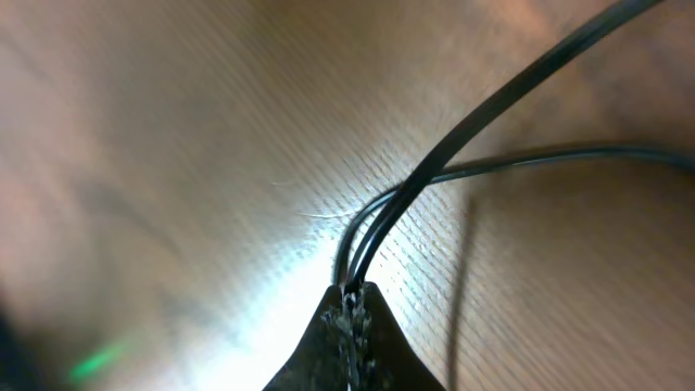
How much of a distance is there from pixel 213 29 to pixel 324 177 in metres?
0.092

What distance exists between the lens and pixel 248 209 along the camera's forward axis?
17.9cm

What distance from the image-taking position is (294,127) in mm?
163

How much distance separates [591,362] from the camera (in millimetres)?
129

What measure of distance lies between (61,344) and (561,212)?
0.338 meters

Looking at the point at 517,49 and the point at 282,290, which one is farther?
the point at 282,290

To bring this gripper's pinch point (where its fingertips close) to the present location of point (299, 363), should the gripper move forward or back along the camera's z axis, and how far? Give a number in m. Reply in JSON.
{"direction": "back", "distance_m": 0.031}

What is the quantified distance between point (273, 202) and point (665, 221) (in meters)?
0.152

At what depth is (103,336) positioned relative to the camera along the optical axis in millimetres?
240

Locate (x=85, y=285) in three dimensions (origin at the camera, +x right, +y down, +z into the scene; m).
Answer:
(-0.179, 0.063, 0.241)

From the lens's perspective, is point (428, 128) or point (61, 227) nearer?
point (428, 128)

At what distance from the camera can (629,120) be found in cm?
11.5

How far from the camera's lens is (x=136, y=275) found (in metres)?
0.219

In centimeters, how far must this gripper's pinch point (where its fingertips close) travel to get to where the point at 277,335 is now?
10.2

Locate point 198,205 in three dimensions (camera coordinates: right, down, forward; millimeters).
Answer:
(-79, 6, 191)

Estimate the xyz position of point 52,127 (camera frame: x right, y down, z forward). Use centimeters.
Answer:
(-19.3, -4.4, 23.0)

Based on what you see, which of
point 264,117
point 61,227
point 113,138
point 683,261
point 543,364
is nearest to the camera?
point 683,261

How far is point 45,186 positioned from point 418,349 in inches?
10.49

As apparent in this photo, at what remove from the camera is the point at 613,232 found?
12.1cm

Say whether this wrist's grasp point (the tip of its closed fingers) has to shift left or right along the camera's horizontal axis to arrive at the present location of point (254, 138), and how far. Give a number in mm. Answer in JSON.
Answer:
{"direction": "left", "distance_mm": 43}

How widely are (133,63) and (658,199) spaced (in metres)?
0.248

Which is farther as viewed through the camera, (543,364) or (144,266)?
(144,266)

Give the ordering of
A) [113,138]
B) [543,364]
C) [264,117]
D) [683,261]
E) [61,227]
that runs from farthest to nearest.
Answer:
[61,227]
[113,138]
[264,117]
[543,364]
[683,261]

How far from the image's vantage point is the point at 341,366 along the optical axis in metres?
0.063

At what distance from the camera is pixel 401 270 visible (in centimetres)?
15.3

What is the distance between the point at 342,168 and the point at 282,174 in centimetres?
3.1

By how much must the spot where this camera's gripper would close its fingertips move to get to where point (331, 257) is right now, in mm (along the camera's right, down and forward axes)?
(-6, -5, 69)
